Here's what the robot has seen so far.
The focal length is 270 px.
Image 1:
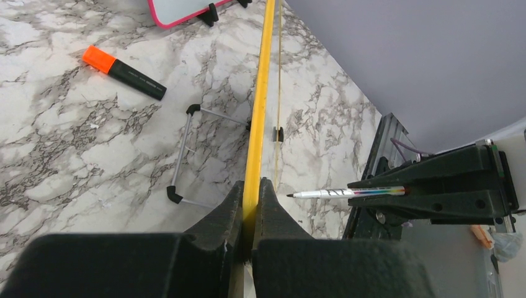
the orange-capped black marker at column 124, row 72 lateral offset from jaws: 17.8cm left
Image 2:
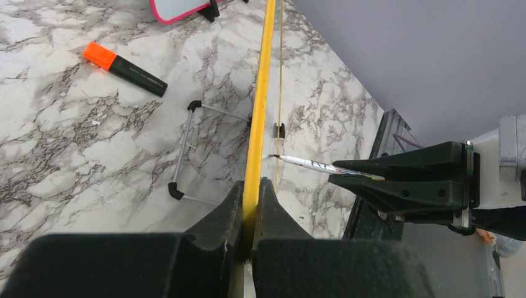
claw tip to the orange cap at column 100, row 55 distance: 31.2cm
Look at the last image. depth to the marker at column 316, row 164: 30.4cm
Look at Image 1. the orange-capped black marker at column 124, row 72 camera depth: 35.2cm
